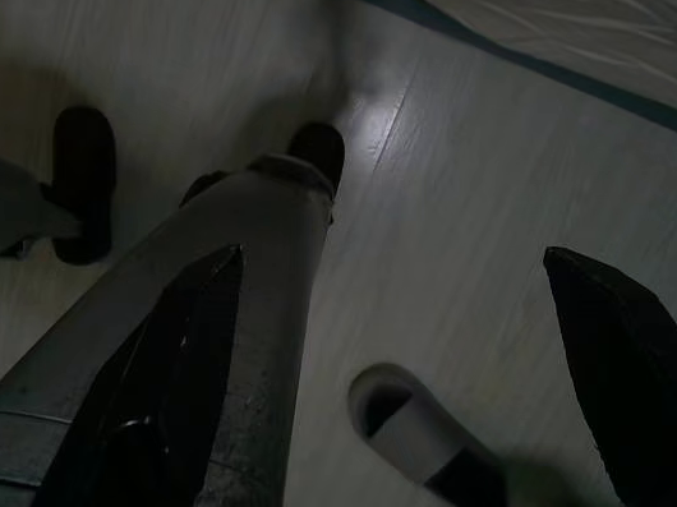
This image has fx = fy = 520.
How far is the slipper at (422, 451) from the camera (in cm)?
70.5
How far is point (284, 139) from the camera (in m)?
0.602
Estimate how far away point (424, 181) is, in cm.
61.7
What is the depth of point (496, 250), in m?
0.635
